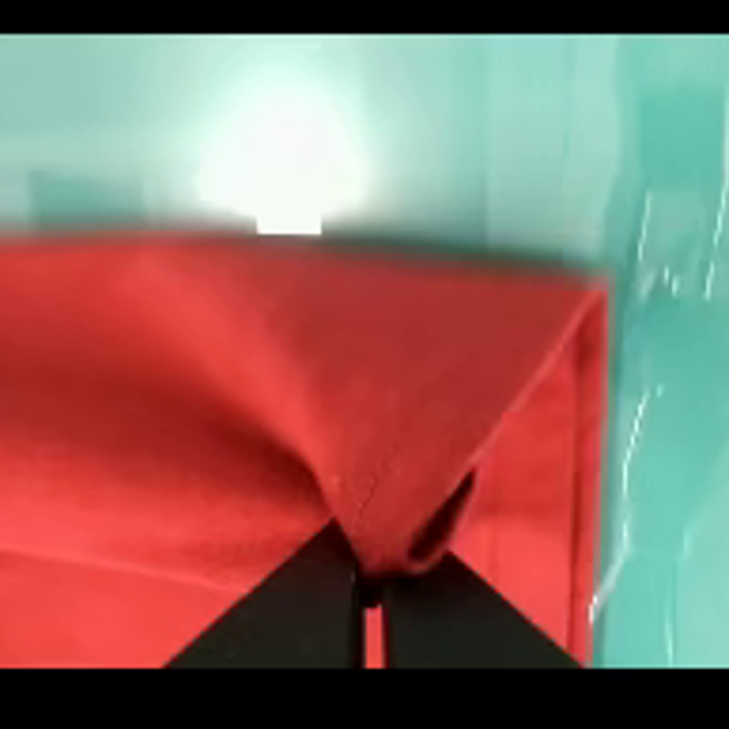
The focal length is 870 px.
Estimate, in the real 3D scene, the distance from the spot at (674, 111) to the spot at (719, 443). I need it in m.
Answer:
about 0.084m
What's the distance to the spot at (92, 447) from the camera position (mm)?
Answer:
about 218mm
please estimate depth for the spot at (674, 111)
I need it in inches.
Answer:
about 8.2in
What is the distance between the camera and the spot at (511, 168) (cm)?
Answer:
about 21.8cm
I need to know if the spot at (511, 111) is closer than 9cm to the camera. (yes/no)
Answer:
no
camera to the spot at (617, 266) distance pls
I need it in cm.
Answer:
about 21.8cm
